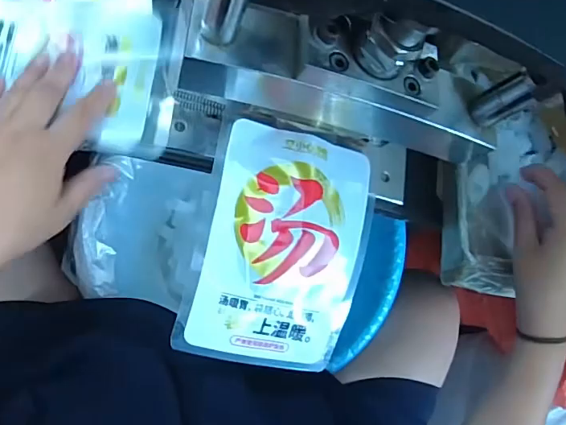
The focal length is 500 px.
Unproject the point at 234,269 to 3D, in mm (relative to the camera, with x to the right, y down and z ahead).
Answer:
(-33, 38, 338)

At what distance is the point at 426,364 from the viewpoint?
593mm

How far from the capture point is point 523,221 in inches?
15.79

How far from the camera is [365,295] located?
0.592 meters

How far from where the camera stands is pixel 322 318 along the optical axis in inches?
14.39

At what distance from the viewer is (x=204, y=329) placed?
1.090 feet

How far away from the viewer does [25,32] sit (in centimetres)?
35.6

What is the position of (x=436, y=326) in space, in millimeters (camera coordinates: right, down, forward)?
(206, 137, 614)

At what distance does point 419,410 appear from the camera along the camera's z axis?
580 mm

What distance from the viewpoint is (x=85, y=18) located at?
36.9 centimetres

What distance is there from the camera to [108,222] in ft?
1.707
